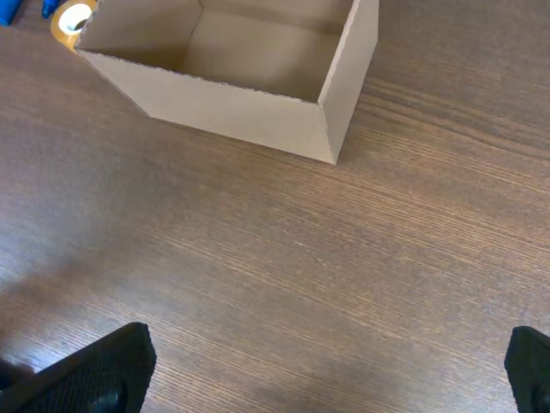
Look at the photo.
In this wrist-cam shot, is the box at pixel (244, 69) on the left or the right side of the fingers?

Left.

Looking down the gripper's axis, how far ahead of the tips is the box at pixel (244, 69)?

Around 317 mm.

